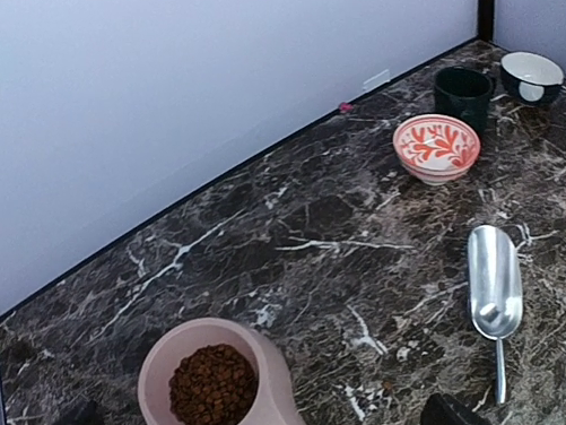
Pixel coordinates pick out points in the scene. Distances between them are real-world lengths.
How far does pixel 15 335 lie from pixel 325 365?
475 mm

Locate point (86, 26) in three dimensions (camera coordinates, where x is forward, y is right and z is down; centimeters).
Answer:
(39.6, -23.7, -23.0)

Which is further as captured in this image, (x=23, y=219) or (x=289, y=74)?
(x=289, y=74)

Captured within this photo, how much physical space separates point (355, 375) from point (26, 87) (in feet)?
1.665

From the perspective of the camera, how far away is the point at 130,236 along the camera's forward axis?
0.562 meters

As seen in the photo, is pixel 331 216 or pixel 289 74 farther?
pixel 289 74

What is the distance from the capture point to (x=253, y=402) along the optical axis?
0.350 m

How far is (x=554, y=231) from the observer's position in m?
0.407

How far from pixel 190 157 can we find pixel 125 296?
23.1 cm

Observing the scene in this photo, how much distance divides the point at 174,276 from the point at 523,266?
43.9 centimetres

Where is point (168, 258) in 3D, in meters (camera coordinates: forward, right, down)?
(0.519, -0.158, 0.063)

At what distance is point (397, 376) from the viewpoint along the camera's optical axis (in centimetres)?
35.2

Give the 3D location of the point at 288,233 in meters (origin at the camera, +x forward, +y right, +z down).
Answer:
(0.502, 0.007, 0.027)

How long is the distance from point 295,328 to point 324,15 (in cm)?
46.6

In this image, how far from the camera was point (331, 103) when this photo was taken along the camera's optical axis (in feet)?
2.199

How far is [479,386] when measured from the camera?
0.323 m

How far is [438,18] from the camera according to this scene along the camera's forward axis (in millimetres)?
686

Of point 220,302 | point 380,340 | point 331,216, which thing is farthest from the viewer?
point 331,216

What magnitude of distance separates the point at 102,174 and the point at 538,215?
60.0 cm

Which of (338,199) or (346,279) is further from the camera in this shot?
(338,199)

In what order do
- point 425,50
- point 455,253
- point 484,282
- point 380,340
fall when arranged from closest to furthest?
point 484,282
point 380,340
point 455,253
point 425,50

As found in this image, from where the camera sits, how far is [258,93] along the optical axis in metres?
0.583

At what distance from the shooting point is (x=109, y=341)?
44.8 cm
